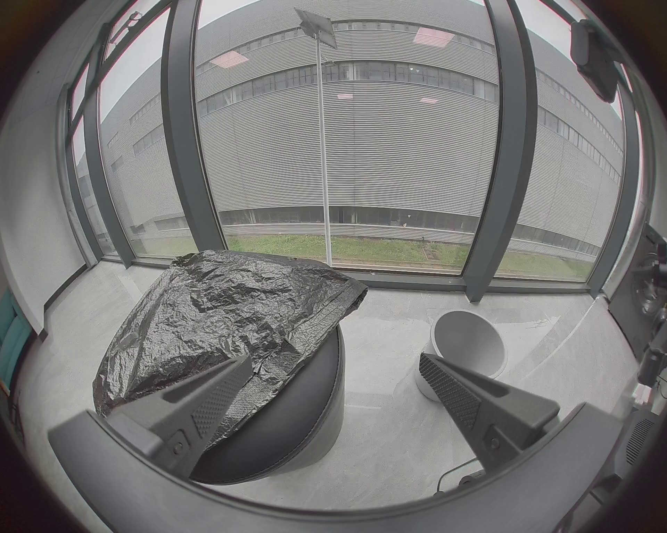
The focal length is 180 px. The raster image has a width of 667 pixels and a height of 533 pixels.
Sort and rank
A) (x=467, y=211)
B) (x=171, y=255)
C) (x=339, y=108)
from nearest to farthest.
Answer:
(x=339, y=108) → (x=467, y=211) → (x=171, y=255)

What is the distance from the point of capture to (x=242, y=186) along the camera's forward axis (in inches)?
31.35

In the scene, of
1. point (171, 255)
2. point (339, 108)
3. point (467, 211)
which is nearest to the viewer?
point (339, 108)

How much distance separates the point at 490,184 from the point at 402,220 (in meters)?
0.45

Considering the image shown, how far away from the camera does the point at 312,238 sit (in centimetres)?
90.1

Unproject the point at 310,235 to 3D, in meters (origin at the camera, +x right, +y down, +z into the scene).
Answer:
(-0.114, -0.162, 0.893)

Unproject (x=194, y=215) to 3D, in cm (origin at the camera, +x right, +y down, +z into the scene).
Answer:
(-71.4, -27.1, 76.2)

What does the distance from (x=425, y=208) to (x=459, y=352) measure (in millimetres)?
596

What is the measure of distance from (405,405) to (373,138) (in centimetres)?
94.8

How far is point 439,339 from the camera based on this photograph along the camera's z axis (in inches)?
20.23

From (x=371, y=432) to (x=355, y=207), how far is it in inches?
32.79

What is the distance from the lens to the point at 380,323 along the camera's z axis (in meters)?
0.74

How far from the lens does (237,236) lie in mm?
965

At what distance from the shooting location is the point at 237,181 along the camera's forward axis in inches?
30.91

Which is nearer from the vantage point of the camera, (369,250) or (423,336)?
(423,336)

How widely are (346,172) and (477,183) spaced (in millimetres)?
578

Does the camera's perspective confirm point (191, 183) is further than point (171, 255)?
No

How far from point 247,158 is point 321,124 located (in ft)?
1.23

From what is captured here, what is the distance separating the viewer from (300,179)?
742 millimetres

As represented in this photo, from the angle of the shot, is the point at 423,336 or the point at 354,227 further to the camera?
the point at 354,227

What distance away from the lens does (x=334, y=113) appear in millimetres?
564

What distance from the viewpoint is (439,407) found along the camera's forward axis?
0.43 m

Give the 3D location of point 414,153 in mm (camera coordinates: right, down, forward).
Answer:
(321, -457, 604)
